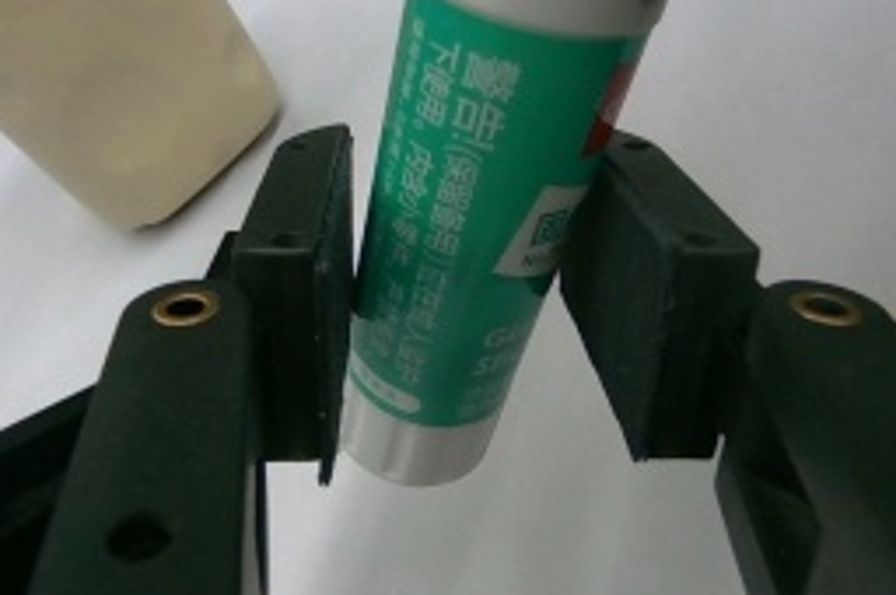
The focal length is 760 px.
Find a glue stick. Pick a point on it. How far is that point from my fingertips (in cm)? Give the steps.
Where the fingertips would meet: at (473, 238), depth ~ 11.2 cm
Glue stick: at (526, 22), depth ~ 8.0 cm
Forward = object depth - fingertip depth = 8.0 - 11.2 = -3.2 cm
Right of the fingertips ~ 0.3 cm
Down from the fingertips ~ -2.3 cm
Distance = sqrt(forward**2 + right**2 + down**2) = sqrt((-3.2)**2 + 0.3**2 + (-2.3)**2) = 4.0 cm
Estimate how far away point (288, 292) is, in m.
0.080
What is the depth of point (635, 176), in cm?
9.2
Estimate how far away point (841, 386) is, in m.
0.062
